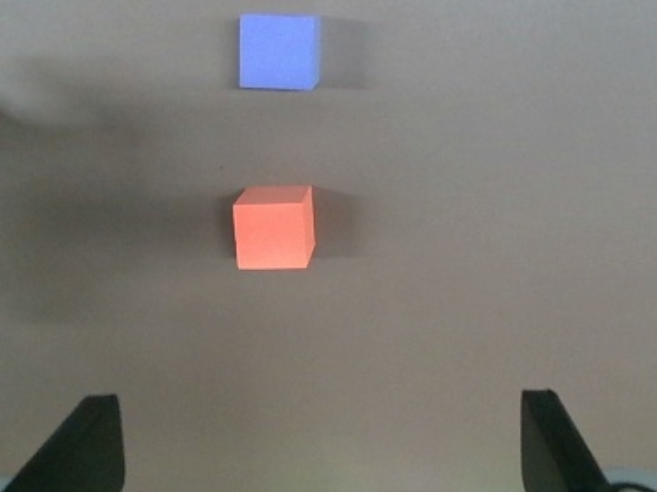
Lining up with the blue block at (279, 44) — what's the left/right and up/down move for the gripper?

57 mm to the left, then 105 mm up.

Report fingertip-to-orange block at (275, 224) range.

Roughly 435 mm.

would 200 mm of forward travel leave the gripper short of the blue block at (279, 44)
Return a boolean.

True

